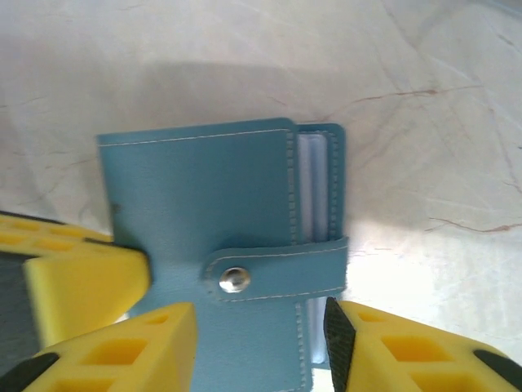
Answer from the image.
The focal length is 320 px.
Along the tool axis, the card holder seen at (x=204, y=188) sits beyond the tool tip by 0.029 meters.
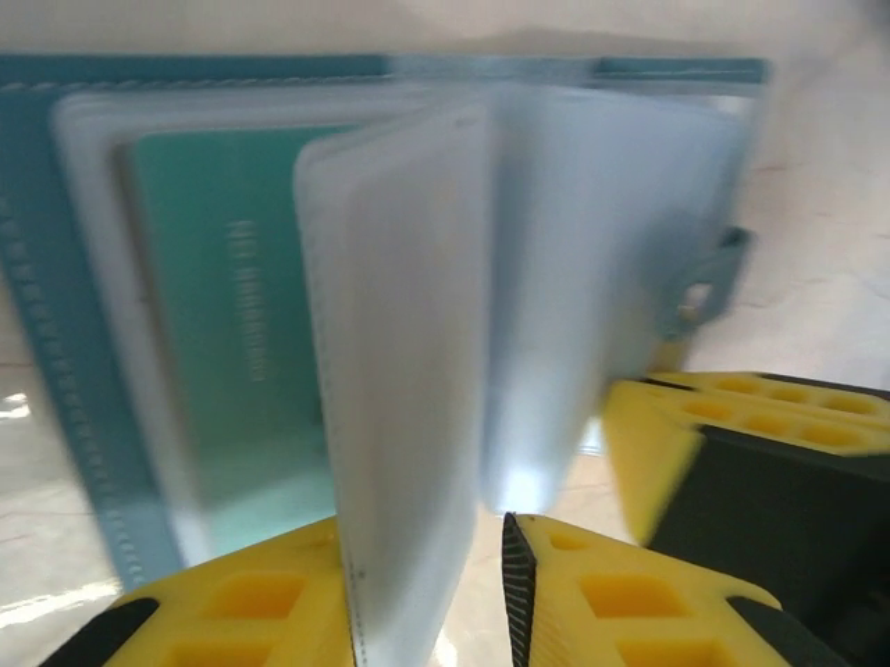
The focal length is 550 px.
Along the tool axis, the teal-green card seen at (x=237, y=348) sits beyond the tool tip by 0.010 meters.
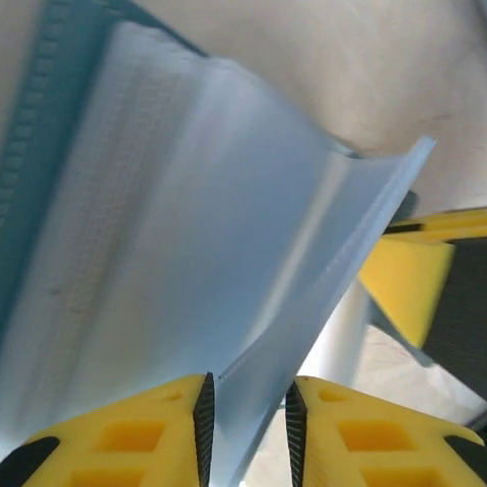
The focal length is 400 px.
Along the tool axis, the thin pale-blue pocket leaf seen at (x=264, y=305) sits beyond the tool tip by 0.049 meters.
